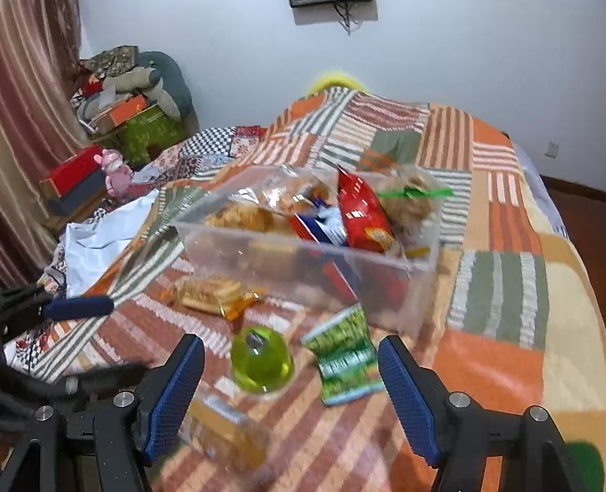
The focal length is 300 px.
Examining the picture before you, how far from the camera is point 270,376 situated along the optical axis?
19.8 cm

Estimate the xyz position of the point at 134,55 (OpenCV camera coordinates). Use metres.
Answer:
(-1.028, -1.229, 1.359)

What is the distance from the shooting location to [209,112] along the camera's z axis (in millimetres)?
1639

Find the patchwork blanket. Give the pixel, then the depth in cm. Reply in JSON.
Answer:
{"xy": [490, 361], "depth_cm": 18.6}

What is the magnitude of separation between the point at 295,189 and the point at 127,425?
248 millimetres

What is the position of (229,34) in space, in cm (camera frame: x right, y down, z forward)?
(-38.0, -116.3, 127.9)

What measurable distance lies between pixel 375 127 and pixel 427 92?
948mm

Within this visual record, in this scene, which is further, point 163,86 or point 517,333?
point 163,86

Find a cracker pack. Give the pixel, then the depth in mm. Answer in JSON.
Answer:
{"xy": [210, 293], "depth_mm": 262}

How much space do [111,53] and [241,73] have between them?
3.090 feet

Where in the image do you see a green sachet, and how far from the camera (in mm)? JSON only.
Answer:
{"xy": [344, 361], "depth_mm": 193}

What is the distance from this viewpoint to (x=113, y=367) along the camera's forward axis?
4.81 inches

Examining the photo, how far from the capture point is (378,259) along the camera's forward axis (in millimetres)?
194

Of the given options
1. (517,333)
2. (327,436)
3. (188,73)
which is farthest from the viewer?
(188,73)

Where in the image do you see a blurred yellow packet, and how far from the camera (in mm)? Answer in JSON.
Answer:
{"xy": [227, 433], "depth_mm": 132}

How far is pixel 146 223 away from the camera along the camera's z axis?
523 millimetres

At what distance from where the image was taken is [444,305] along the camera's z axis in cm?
23.4

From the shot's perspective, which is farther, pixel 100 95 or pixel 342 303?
pixel 100 95

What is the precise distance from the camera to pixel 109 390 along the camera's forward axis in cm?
11.3

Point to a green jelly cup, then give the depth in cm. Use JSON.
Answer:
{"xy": [261, 362], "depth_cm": 19.4}

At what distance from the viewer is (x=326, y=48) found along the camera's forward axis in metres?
1.25

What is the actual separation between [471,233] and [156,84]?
68.45 inches
